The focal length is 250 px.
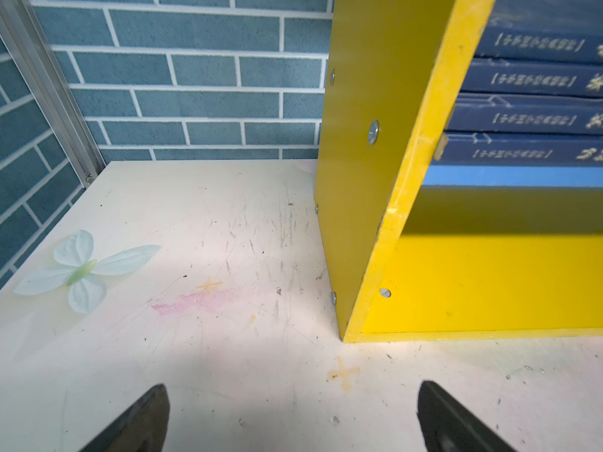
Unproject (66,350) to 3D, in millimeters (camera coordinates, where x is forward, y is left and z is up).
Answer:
(178, 179, -87)

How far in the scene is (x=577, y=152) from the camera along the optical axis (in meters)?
0.108

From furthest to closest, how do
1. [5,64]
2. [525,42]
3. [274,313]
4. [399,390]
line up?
[5,64] > [274,313] > [399,390] > [525,42]

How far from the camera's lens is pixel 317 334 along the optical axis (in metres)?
0.201

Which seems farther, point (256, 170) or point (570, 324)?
point (256, 170)

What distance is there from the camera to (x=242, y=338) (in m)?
0.195

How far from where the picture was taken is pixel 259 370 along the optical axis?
6.96 inches

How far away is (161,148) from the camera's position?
0.423 metres

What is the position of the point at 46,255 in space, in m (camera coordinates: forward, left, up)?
(0.250, 0.265, -0.028)

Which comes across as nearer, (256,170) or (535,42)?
(535,42)

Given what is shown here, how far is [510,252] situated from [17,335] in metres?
0.452

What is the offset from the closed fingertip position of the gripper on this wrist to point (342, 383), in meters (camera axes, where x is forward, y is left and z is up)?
(0.085, -0.034, -0.047)

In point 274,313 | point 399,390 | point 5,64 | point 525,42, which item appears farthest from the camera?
point 5,64

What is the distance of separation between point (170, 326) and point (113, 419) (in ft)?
0.213

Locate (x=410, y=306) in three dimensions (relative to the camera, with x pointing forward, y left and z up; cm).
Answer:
(21.4, -9.2, -6.5)

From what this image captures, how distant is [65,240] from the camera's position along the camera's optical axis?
0.268 meters

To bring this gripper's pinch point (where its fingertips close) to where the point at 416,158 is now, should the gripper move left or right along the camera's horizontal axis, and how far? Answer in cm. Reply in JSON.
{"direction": "right", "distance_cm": 5.1}

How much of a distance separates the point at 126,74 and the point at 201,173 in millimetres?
154

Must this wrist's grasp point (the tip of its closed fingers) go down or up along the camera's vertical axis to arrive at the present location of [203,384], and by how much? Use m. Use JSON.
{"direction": "down", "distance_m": 0.045}

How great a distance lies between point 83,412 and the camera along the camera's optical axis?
149 mm

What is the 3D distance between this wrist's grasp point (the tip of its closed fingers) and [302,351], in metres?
0.105

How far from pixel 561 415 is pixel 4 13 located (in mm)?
645

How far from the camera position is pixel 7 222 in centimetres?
29.5

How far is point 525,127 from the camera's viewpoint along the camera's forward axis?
10.3 centimetres

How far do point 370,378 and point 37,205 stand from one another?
0.459 meters

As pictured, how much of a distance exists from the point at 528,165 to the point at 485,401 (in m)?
0.153

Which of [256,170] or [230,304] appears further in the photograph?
[256,170]
